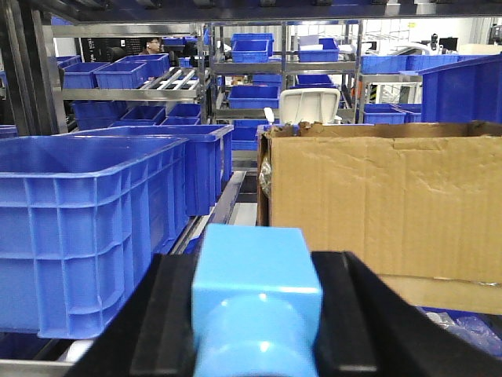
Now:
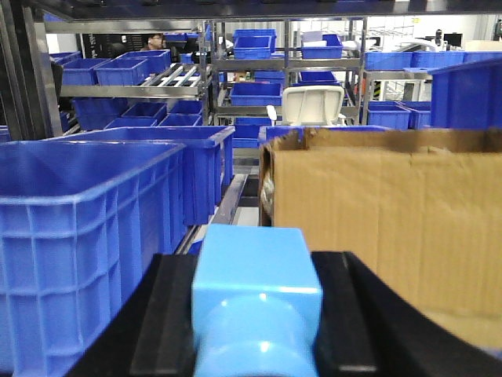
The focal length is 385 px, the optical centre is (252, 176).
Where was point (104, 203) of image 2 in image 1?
[119, 181]
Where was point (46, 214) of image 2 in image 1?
[71, 187]
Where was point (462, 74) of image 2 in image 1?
[450, 73]
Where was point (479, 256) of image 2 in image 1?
[455, 228]
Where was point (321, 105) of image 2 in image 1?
[318, 107]
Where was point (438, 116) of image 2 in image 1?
[428, 115]
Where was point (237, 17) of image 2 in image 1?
[235, 20]
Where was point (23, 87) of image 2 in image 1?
[31, 86]
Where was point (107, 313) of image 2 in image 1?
[121, 281]
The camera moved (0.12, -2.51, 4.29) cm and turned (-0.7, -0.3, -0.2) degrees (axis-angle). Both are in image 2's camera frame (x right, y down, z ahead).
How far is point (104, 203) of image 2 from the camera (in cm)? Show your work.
Same point in image 1: (119, 181)
Lens distortion: small
Corrected for the turn = (119, 181) rotated by (0.7, 0.3, 0.2) degrees = (121, 176)
Disparity in y = 176 - 203 = -27 px
Pixels from centre = 176 - 176 = 0 px
Depth = (focal length × move down - pixels from centre × move ahead) / disparity = (385 × (-2.51) - 0 × 4.29) / (-27) = (-966.35 - 0) / (-27) = -966.35 / (-27) = 35.8 cm
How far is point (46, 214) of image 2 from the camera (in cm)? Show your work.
Same point in image 1: (71, 187)
Lens distortion: small
Corrected for the turn = (71, 187) rotated by (0.7, 0.3, 0.2) degrees = (73, 182)
Disparity in y = 182 - 214 = -32 px
Pixels from centre = 182 - 176 = 6 px
Depth = (focal length × move down - pixels from centre × move ahead) / disparity = (385 × (-2.51) - 6 × 4.29) / (-32) = (-966.35 - 25.74) / (-32) = -992.09 / (-32) = 31.0 cm
